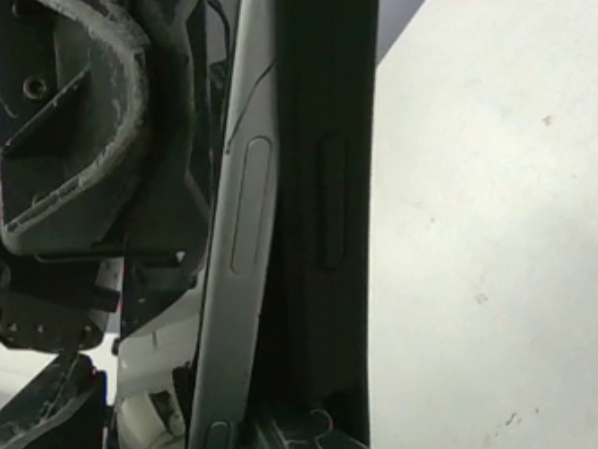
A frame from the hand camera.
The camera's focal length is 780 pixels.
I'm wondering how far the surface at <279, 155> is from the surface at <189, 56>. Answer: 1.7 in.
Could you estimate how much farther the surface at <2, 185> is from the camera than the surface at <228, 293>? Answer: 3.2 in.
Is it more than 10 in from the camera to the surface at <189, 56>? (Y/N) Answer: N.
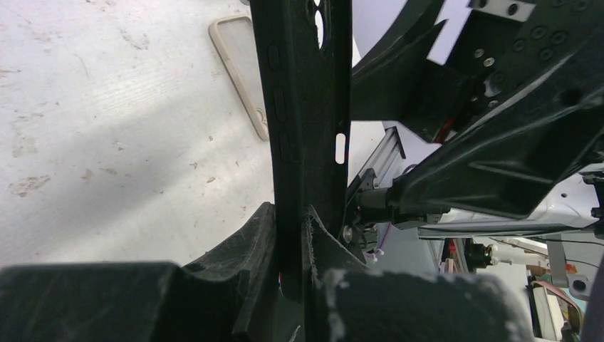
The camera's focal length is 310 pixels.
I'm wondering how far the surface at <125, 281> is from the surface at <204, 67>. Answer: 13.2 in.
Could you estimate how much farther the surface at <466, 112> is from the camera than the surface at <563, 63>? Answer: 2.8 in.
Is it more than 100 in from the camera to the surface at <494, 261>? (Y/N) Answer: N.
